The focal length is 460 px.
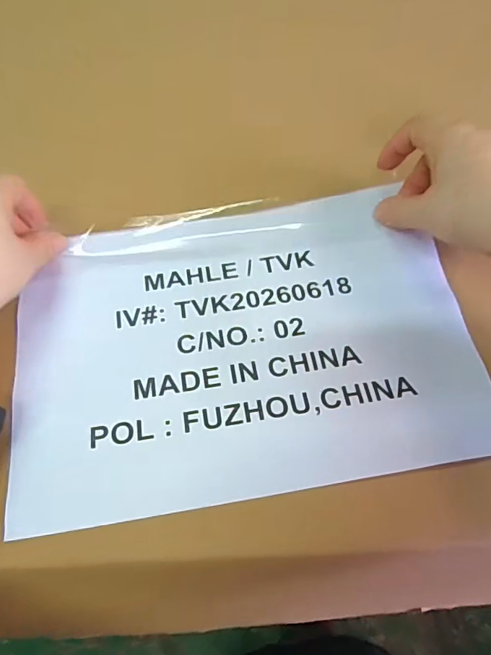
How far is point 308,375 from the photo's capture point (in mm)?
290

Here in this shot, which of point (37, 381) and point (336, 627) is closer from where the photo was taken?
point (37, 381)

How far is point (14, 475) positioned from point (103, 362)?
0.085 m

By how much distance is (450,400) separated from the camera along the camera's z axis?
0.908 feet

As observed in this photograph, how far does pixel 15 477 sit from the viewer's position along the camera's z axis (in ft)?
0.851

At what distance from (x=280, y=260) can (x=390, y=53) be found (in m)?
0.564

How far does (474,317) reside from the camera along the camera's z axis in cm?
32.1

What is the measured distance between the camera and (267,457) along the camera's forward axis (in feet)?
0.864

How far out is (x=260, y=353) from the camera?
0.300 metres

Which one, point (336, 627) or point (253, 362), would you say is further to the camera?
point (336, 627)

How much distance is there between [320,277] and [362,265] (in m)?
0.032

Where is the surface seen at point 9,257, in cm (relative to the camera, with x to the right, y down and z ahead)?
(-13.9, -4.0, 27.7)

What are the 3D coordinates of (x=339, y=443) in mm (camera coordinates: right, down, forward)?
(56, 70, 267)

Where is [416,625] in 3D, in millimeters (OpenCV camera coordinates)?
(441, 770, 1104)

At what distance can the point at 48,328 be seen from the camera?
0.314 meters

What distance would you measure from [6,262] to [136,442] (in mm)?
130

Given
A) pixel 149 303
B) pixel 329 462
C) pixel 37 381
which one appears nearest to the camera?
pixel 329 462

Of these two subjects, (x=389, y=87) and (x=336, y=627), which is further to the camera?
(x=336, y=627)

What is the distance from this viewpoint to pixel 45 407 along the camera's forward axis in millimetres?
283

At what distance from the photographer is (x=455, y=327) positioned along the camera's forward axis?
305mm

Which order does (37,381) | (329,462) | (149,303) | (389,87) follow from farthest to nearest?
(389,87) > (149,303) > (37,381) > (329,462)

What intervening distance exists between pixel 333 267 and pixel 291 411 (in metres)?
0.115

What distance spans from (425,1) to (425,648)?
4.426 feet
